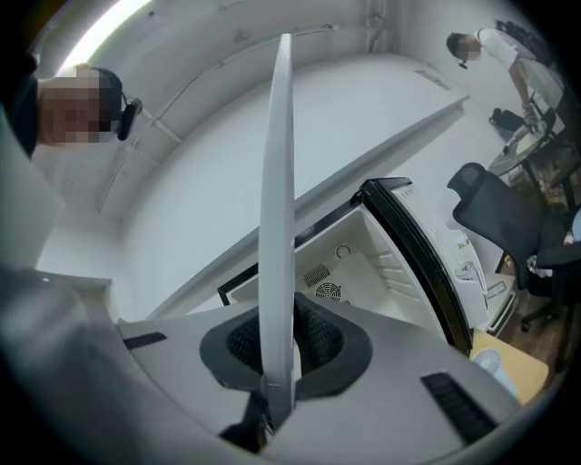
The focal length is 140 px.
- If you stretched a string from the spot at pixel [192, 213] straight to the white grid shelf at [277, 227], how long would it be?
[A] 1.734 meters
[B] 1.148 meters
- [B]
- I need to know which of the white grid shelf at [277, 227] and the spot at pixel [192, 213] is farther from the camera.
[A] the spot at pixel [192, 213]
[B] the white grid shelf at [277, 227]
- [A]
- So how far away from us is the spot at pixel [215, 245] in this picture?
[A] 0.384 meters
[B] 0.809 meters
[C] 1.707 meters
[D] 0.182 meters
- [B]
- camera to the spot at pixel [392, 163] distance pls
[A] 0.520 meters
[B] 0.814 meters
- [B]
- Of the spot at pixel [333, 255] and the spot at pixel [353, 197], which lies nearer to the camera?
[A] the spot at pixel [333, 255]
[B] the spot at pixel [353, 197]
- [B]
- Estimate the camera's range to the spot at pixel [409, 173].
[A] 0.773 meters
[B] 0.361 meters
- [A]
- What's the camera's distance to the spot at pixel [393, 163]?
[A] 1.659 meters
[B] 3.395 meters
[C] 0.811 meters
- [C]
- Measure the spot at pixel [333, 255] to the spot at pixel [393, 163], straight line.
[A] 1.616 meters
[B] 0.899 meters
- [B]
